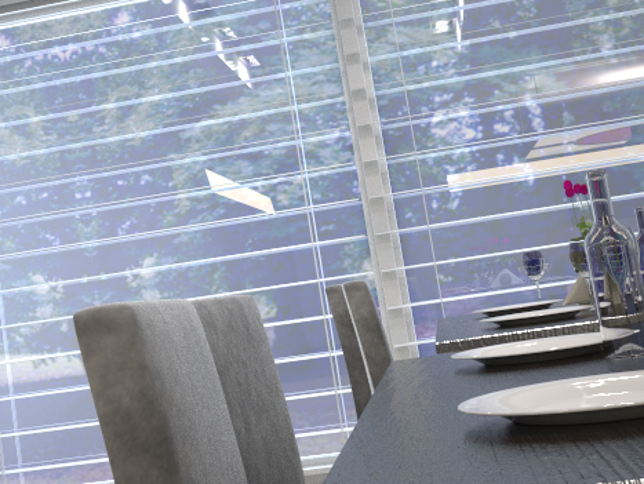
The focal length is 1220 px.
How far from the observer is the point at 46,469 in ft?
16.0

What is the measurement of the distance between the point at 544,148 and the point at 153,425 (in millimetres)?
4068

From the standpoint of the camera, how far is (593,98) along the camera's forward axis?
4704 millimetres

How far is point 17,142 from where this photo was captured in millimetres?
4913

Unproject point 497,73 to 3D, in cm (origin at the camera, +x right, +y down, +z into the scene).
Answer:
(67, -65, 474)

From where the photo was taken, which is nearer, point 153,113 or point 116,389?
point 116,389

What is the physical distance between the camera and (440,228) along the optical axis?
4.74m

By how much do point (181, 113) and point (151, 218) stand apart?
1.44 feet

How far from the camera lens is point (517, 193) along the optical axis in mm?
4720

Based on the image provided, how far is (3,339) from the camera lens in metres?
4.90

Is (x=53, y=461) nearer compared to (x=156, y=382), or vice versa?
(x=156, y=382)

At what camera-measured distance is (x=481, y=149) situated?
4.74m

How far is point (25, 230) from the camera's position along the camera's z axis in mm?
4900

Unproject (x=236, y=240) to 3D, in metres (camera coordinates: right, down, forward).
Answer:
(-0.34, -0.01, 4.82)

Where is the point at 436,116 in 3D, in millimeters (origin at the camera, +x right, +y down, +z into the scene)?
(439, -487, 4756)

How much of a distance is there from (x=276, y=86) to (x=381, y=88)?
16.2 inches

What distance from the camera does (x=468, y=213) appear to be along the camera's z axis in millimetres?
4737

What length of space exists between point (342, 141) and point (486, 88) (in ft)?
1.91

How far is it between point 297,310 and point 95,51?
1.33 m

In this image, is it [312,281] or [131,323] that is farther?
[312,281]

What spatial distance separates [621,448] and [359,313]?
1.56 m
